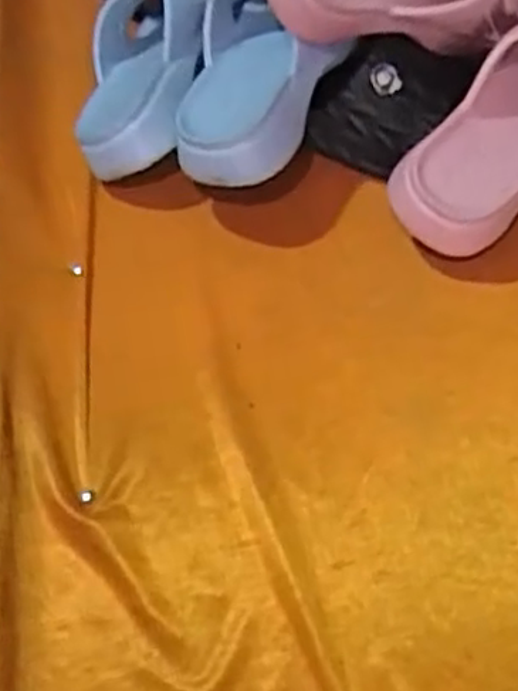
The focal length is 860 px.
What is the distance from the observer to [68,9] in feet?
2.81

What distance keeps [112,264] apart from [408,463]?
0.28 meters

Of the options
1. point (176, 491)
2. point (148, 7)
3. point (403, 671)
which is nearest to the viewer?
point (403, 671)

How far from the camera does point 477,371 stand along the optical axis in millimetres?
602

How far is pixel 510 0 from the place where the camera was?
0.62m

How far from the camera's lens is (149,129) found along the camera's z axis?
65.3 centimetres

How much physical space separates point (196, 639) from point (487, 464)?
216 mm

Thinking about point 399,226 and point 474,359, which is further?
point 399,226

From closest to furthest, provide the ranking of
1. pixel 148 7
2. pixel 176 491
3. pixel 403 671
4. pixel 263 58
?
1. pixel 403 671
2. pixel 176 491
3. pixel 263 58
4. pixel 148 7

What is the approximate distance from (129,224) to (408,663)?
39.9 centimetres

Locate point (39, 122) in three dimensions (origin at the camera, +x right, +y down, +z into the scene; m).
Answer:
(-0.181, -0.184, 0.730)

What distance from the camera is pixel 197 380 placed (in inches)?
24.19

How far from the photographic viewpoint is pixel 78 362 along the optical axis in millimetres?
628

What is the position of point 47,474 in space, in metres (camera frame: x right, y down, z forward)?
(-0.136, 0.083, 0.563)

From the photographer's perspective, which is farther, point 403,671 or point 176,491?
point 176,491

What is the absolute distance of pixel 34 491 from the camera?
1.813 ft

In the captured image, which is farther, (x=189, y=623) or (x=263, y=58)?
(x=263, y=58)

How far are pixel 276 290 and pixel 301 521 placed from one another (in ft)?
0.62

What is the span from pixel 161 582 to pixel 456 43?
0.45 metres

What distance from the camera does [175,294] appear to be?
0.65 m

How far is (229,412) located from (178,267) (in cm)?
13.4

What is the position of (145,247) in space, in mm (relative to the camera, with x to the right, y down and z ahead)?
(-89, -77, 686)

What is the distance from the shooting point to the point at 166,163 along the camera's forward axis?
69.5 centimetres
